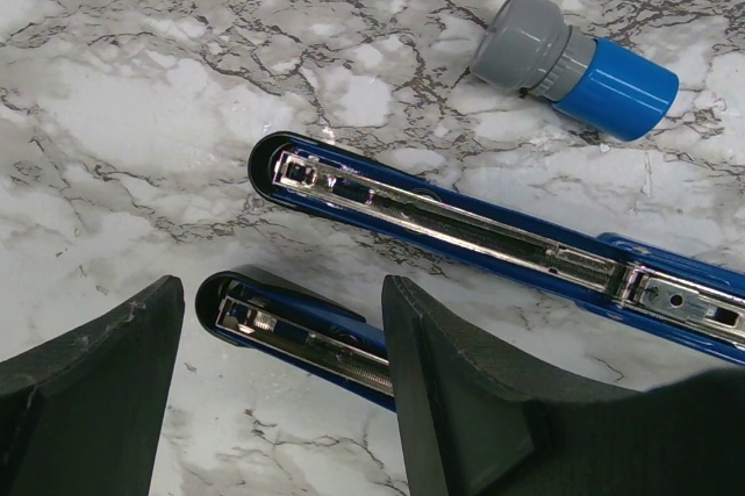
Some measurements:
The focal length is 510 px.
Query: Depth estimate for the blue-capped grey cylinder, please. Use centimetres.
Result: 16.9 centimetres
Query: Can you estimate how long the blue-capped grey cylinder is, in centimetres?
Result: 6.6 centimetres
